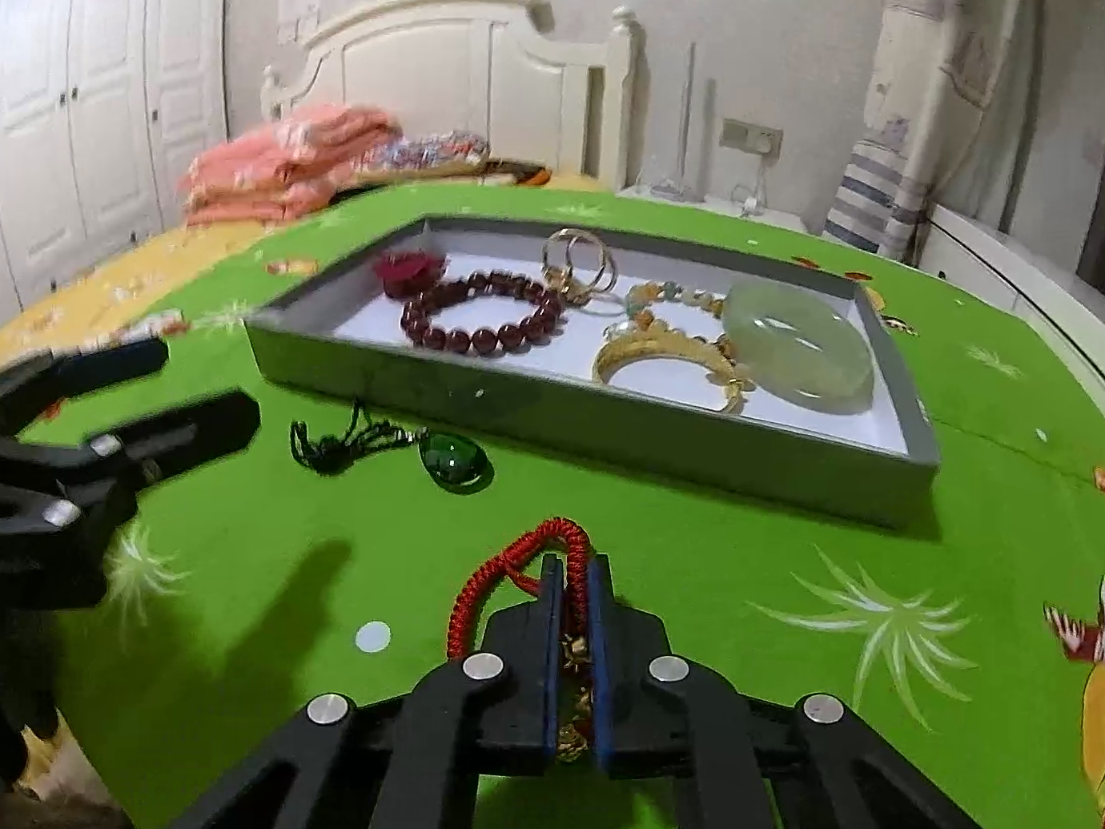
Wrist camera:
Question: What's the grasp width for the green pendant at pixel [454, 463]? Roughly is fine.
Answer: roughly 2 centimetres

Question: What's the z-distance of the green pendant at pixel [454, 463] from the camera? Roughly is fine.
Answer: roughly 16 centimetres

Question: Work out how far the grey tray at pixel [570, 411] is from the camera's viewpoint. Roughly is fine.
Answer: roughly 16 centimetres

